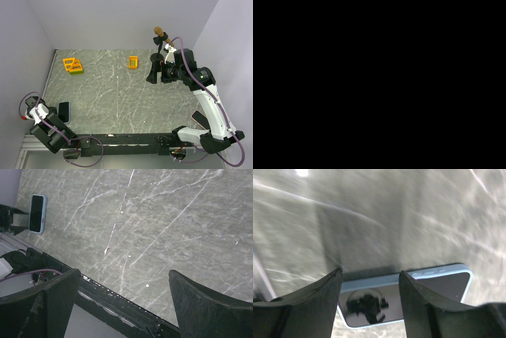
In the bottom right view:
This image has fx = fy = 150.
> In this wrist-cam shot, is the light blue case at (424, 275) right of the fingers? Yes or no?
yes
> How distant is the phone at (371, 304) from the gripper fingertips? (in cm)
around 4.3 cm
